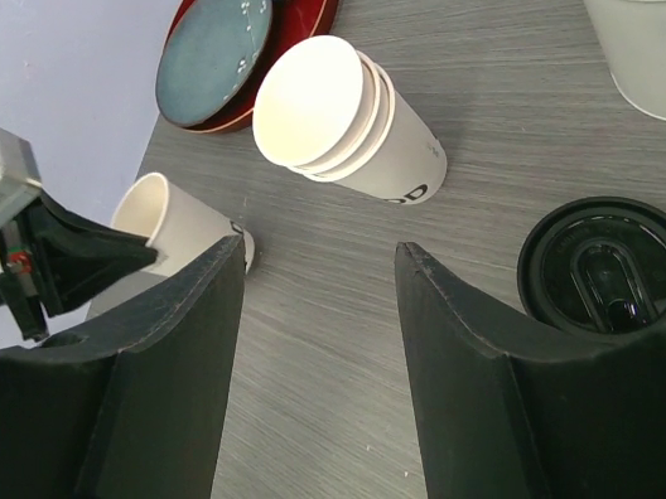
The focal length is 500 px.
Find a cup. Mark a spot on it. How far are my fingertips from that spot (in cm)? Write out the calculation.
Where the fingertips would meet: at (316, 255), depth: about 14.9 cm
Cup: at (182, 227), depth: about 40.9 cm
Forward = object depth - fingertip depth = 40.9 - 14.9 = 26.0 cm
Right of the fingertips: about -11.6 cm
Down from the fingertips: about 0.8 cm
Straight-line distance = sqrt(forward^2 + right^2 + down^2) = sqrt(26.0^2 + (-11.6)^2 + 0.8^2) = 28.5 cm
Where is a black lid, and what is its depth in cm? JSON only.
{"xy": [608, 266], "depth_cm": 24.9}
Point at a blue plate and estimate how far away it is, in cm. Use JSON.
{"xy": [213, 51], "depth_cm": 63.7}
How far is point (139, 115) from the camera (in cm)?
76.0
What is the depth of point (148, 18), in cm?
74.6
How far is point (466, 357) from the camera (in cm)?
7.7
